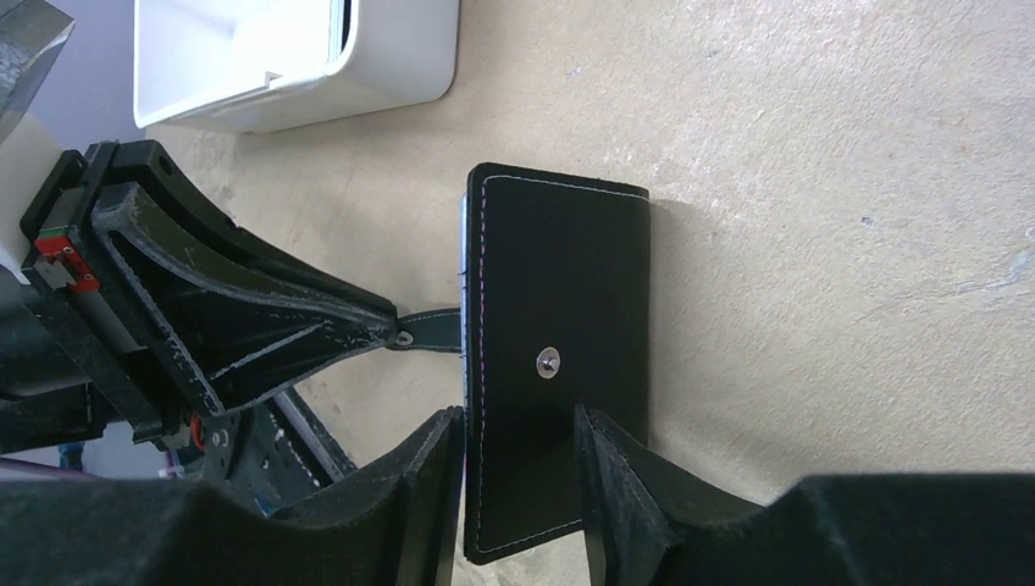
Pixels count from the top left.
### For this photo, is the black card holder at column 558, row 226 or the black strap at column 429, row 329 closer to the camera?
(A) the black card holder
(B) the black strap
A

